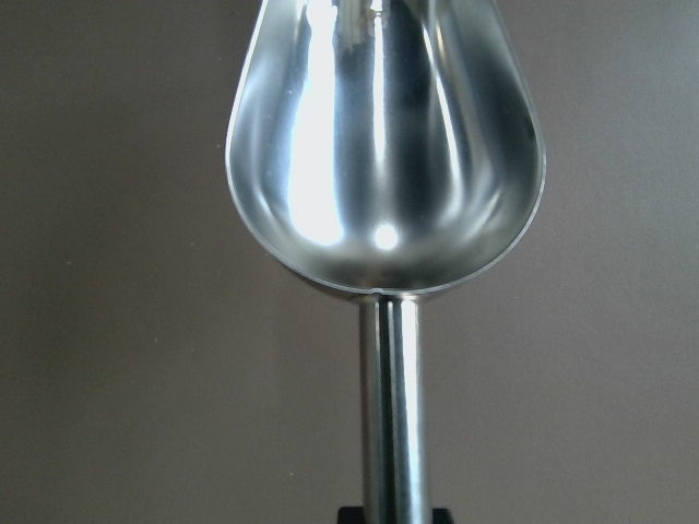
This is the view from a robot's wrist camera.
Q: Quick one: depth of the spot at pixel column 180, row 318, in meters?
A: It's about 0.269 meters away.
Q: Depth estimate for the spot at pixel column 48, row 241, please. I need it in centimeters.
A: 27.0 centimeters.
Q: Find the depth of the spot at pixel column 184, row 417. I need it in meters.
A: I'd say 0.267 meters.
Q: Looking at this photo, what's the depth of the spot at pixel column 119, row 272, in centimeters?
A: I'd say 27.0 centimeters.
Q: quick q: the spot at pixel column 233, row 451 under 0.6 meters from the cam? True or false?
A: true
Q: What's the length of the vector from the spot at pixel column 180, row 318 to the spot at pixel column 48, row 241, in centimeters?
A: Best guess: 8.2 centimeters.
